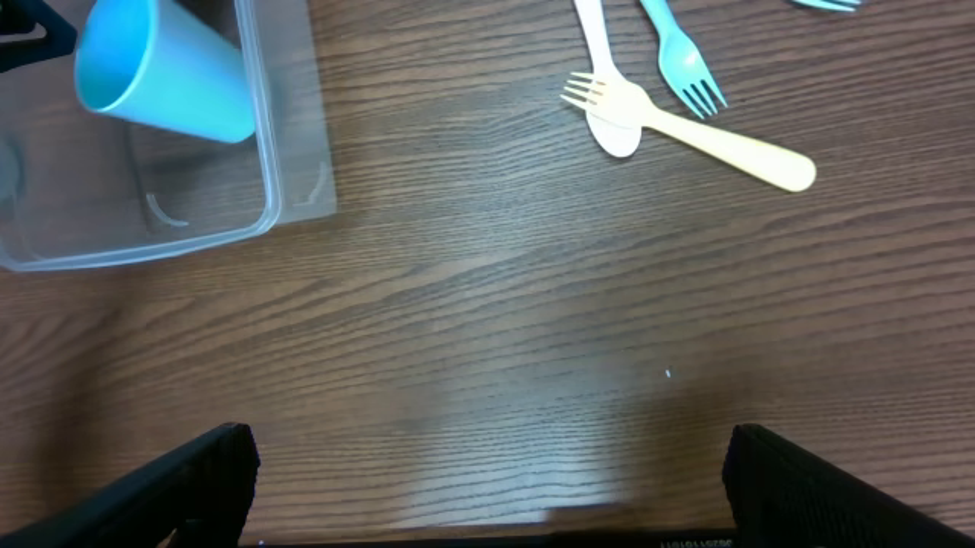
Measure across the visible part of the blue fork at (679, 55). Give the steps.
Physical size: about 2.3 cm
Edge pixels: (660, 66), (696, 47)
Size in pixels = sqrt((696 - 660)^2 + (66 - 47)^2) = 41 px
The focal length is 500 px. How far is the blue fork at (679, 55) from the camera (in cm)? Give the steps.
Distance = focal length * physical size / size in pixels = 500 * 2.3 / 41 = 28.0 cm
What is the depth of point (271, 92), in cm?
25.7
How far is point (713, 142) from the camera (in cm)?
29.7
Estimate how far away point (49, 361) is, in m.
0.407
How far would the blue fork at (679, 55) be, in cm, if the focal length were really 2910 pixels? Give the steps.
Distance = focal length * physical size / size in pixels = 2910 * 2.3 / 41 = 163.2 cm
